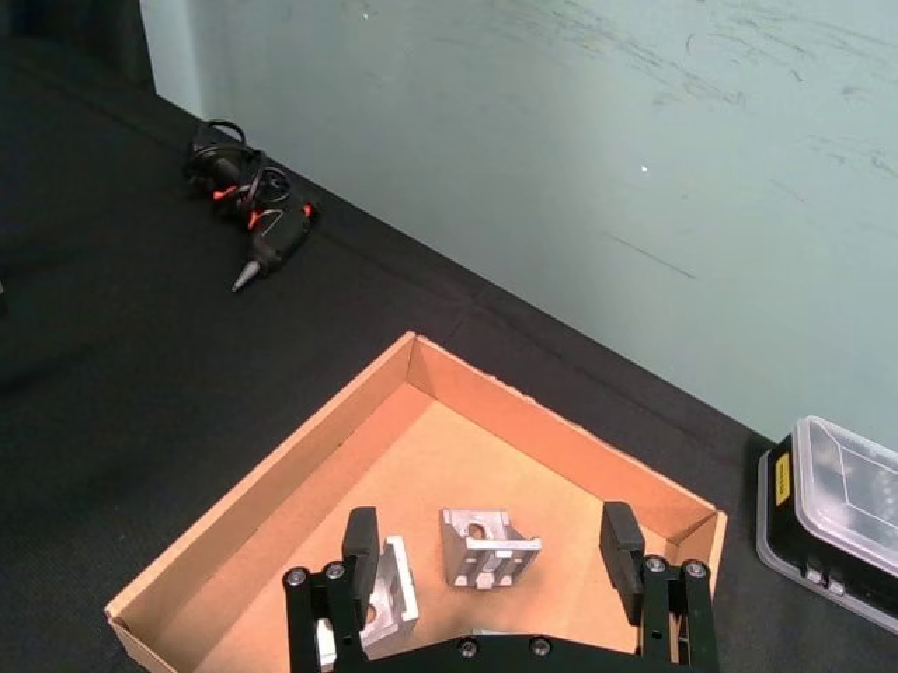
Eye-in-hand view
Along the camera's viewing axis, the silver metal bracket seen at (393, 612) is two hundred twenty-two millimetres out.
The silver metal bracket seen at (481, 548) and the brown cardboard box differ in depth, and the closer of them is the silver metal bracket.
